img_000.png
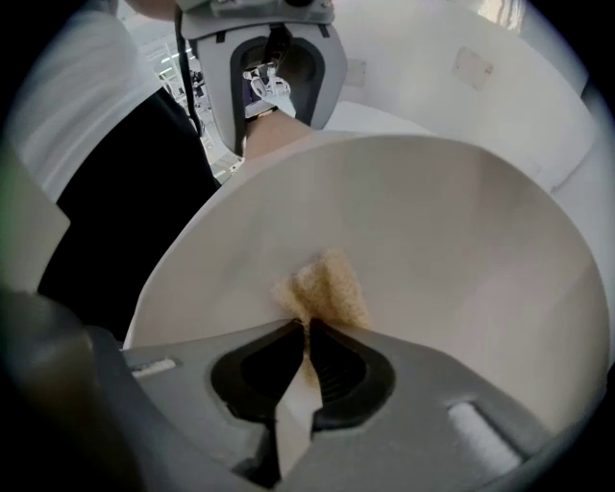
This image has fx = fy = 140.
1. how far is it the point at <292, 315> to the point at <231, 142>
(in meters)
~0.147 metres
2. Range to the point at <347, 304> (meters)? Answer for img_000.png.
~0.109 metres
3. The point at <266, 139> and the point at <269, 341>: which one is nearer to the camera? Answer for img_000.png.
The point at <269, 341>
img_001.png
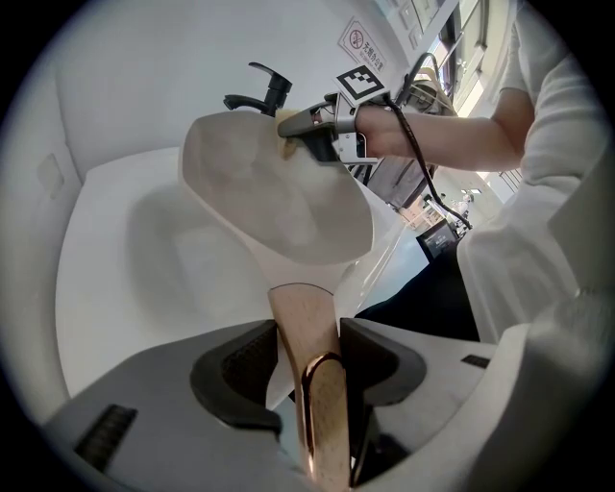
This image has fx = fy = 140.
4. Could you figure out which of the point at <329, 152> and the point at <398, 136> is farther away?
The point at <329, 152>
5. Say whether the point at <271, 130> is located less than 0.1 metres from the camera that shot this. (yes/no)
No
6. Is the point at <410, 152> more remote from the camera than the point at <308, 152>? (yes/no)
No
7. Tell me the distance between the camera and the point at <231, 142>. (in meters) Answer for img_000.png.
~0.093 metres
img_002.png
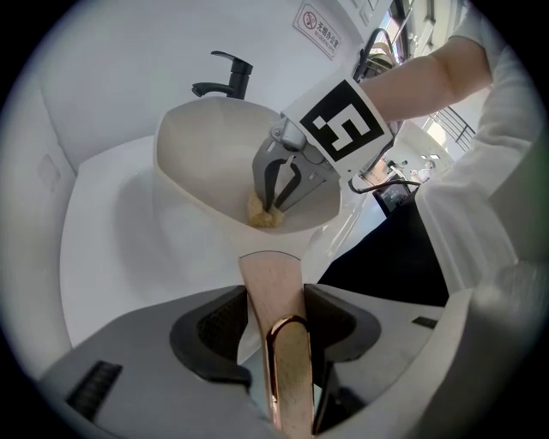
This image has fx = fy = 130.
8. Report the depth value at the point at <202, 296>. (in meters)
~0.061 metres
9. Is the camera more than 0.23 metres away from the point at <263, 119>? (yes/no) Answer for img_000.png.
No
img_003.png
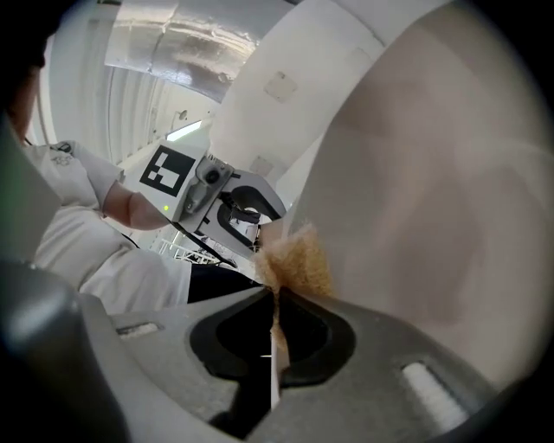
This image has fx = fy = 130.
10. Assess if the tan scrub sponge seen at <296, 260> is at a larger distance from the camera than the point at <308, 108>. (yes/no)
No
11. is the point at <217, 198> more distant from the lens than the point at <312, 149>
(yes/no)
No
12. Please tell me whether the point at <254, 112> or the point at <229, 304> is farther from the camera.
The point at <254, 112>
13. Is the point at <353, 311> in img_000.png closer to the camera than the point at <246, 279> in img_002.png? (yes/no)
No
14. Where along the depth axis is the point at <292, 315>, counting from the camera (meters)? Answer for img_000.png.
~0.109 metres
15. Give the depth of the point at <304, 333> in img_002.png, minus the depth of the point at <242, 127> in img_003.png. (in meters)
-0.212 metres
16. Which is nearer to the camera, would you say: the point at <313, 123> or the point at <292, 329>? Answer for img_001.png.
The point at <292, 329>
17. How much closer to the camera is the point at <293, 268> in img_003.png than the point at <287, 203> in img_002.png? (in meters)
0.085 metres
